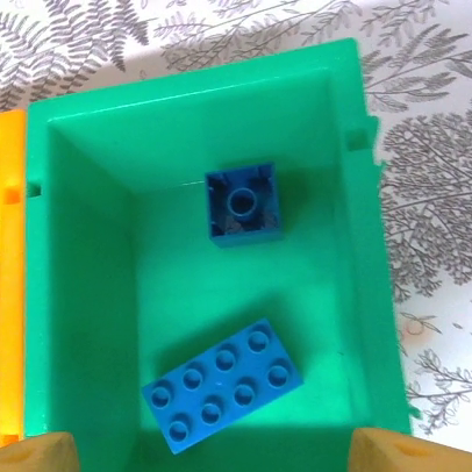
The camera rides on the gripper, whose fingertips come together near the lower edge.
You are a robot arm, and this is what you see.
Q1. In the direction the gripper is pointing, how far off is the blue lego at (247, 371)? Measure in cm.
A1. 9 cm.

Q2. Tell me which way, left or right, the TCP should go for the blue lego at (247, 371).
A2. Right.

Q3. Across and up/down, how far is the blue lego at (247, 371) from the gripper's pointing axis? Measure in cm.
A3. Right by 2 cm, down by 4 cm.

